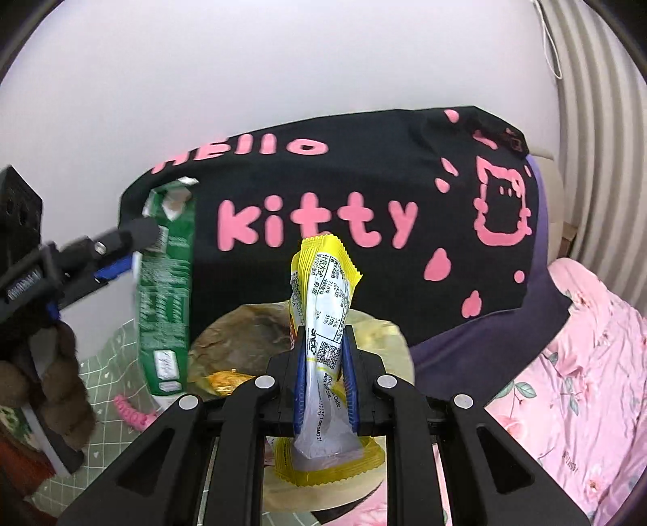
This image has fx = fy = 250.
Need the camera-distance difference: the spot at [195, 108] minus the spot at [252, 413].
22.2 cm
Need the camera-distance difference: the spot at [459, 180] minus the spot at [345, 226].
5.4 cm
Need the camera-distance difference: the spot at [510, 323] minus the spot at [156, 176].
23.8 cm
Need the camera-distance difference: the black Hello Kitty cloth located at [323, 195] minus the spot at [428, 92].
-11.0 cm
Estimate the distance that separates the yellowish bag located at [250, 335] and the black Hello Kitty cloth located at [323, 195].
19.6 cm
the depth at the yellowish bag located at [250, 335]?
28.7 cm
